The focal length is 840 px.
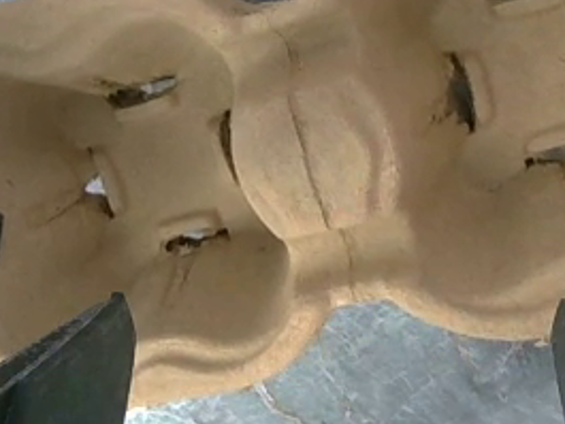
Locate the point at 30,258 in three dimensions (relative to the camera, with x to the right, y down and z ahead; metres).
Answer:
(-0.068, 0.013, 0.232)

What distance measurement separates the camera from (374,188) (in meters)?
0.180

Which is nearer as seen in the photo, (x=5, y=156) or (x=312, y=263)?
(x=312, y=263)

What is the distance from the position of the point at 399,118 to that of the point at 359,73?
0.014 meters

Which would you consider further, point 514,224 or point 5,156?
point 5,156

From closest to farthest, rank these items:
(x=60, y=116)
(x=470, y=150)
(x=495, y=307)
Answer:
(x=495, y=307) < (x=470, y=150) < (x=60, y=116)

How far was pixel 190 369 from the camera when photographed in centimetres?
21.0

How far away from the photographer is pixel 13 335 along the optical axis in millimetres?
230

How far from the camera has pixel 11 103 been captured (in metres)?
0.219

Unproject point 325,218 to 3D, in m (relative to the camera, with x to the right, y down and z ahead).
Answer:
(0.010, 0.001, 0.185)

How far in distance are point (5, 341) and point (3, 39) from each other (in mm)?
81

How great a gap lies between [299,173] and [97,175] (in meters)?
0.084

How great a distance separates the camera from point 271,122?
0.181 m

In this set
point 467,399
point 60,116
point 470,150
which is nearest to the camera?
point 470,150

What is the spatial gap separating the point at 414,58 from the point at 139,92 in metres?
0.078

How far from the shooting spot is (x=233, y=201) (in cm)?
23.6

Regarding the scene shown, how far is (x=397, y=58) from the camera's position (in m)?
0.188

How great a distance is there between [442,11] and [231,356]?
0.324 feet

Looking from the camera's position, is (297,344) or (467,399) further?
(467,399)

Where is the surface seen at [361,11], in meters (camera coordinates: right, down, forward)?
(0.017, -0.043, 0.178)

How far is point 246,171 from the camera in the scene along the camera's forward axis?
18.7 cm

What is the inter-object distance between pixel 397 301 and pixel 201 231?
0.074m

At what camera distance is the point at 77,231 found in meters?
0.243
